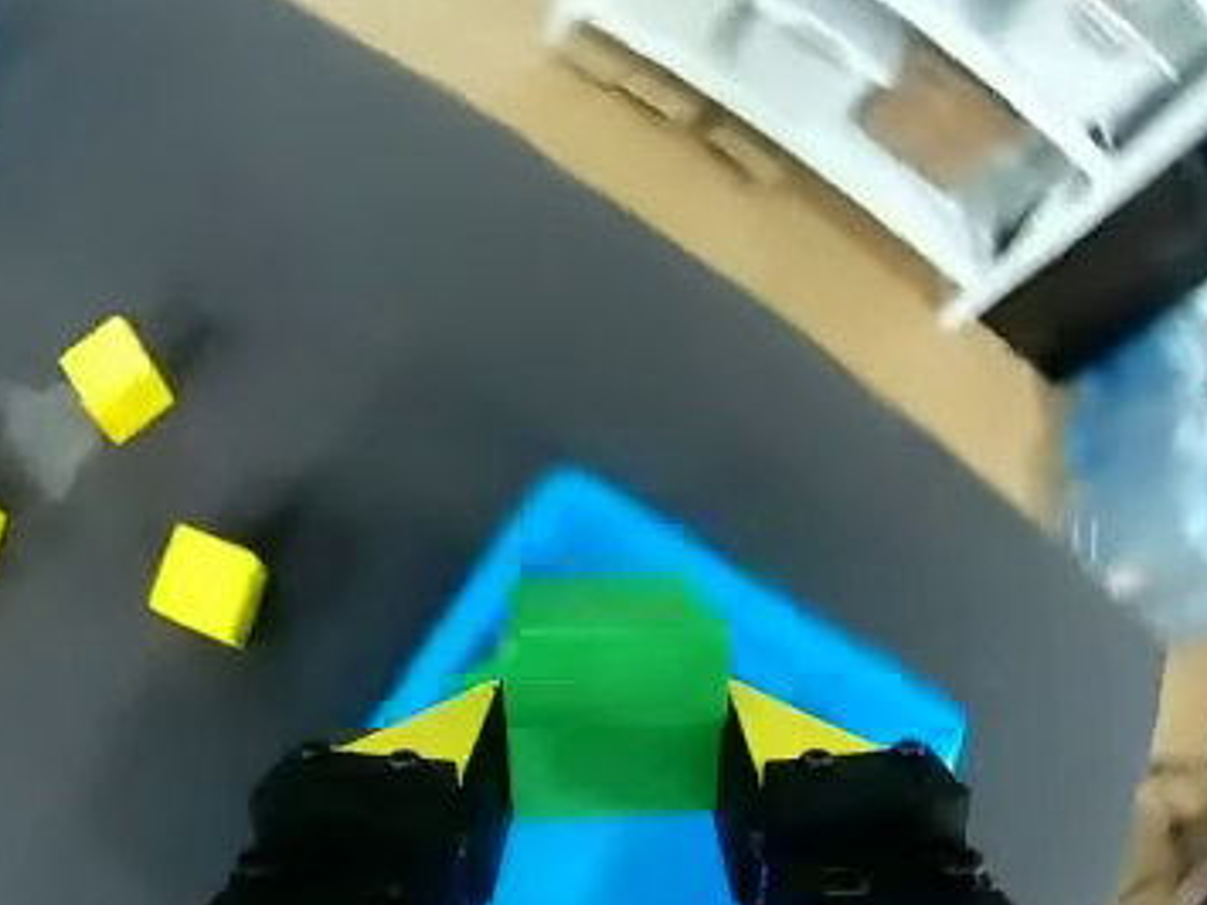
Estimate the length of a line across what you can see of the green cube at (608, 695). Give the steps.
Physical span: about 3.4 cm
Endpoints: (504, 695), (725, 695)
Span in pixels = 725 - 504 = 221 px
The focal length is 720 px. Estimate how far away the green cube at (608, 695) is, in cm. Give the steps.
Depth = focal length * physical span / span in pixels = 720 * 3.4 / 221 = 11.1 cm
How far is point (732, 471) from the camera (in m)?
0.31
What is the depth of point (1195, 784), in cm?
108.9
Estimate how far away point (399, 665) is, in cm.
23.6
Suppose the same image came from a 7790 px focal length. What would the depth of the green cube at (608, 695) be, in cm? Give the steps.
Depth = focal length * physical span / span in pixels = 7790 * 3.4 / 221 = 119.8 cm
